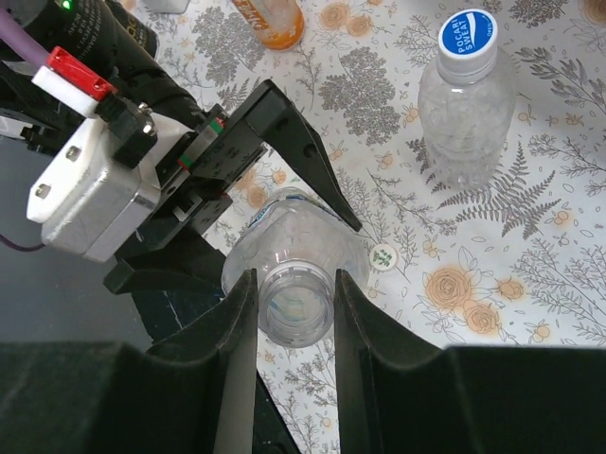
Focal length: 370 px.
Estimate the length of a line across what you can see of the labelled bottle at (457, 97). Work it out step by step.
Physical size ≈ 6.2 cm
Endpoints: (420, 92), (514, 105)
Size in pixels = √((514 − 420)² + (105 − 92)²) = 95 px
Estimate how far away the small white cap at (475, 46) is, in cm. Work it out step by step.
Physical size ≈ 2.9 cm
Endpoints: (439, 44), (497, 48)
Size in pixels = √((497 − 439)² + (48 − 44)²) = 58 px
Distance from the camera = focal length × physical size / size in pixels = 370 × 2.9 / 58 = 18.5 cm
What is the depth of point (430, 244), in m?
0.387
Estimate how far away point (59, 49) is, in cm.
11.7
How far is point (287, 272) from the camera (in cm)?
14.9
